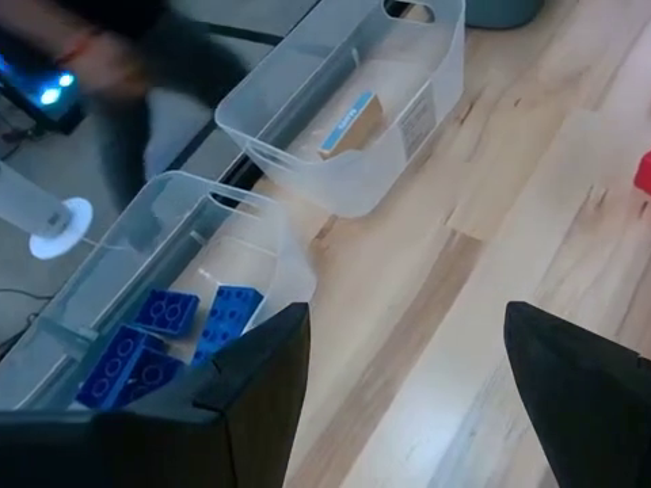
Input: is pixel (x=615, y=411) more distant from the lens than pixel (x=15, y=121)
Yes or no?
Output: No
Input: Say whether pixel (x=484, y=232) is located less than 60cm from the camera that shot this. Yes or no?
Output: Yes
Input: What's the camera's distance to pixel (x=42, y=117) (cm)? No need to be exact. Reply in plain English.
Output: Along the camera's viewing axis, pixel (x=42, y=117) is 234cm out.
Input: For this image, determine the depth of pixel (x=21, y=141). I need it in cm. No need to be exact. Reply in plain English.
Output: Pixel (x=21, y=141) has a depth from the camera of 249cm.
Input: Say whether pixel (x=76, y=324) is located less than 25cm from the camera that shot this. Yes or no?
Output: No
